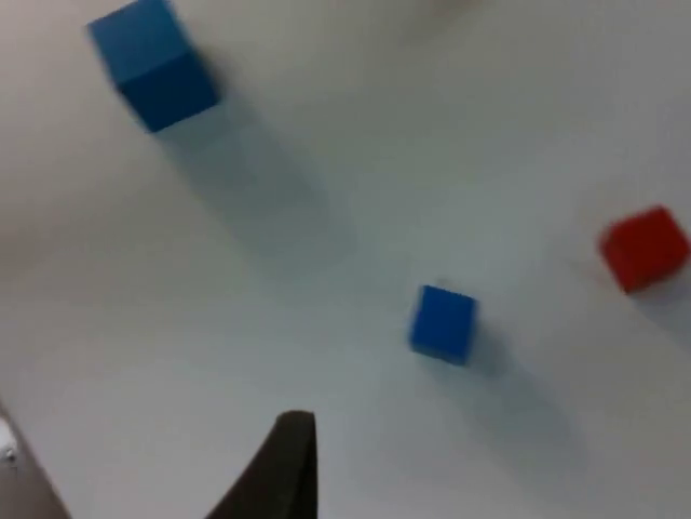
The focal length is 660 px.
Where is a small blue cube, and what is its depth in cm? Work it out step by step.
Position in the image: (443, 322)
Endpoints: (413, 317), (474, 333)
Span in pixels = sqrt((474 - 413)^2 + (333 - 317)^2) = 63 px
Physical span: about 3.0 cm
Distance from the camera = focal length * physical span / span in pixels = 660 * 3.0 / 63 = 31.4 cm
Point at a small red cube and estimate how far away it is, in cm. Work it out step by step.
Position in the image: (645, 247)
Endpoints: (630, 216), (660, 282)
Span in pixels = sqrt((660 - 630)^2 + (282 - 216)^2) = 72 px
Physical span: about 3.9 cm
Distance from the camera = focal length * physical span / span in pixels = 660 * 3.9 / 72 = 35.8 cm
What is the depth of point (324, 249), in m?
0.37
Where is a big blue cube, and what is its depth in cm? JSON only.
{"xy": [154, 64], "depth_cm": 35.6}
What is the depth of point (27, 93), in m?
0.42
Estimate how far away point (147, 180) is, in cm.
39.3
